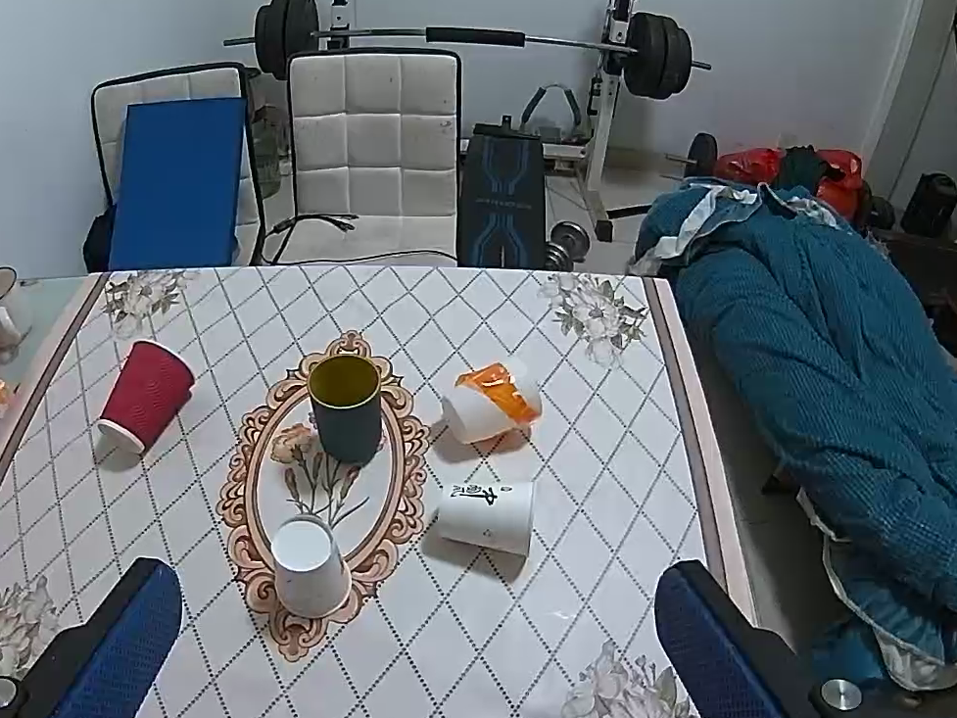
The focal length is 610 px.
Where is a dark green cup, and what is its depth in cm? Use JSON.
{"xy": [348, 408], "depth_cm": 58.2}
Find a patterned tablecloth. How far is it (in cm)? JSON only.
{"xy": [421, 710], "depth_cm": 49.4}
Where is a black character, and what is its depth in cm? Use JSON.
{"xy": [485, 511], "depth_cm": 56.1}
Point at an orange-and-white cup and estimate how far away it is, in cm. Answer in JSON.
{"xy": [492, 399], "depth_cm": 64.1}
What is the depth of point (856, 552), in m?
1.006
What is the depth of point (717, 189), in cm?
174.6
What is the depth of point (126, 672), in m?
0.091
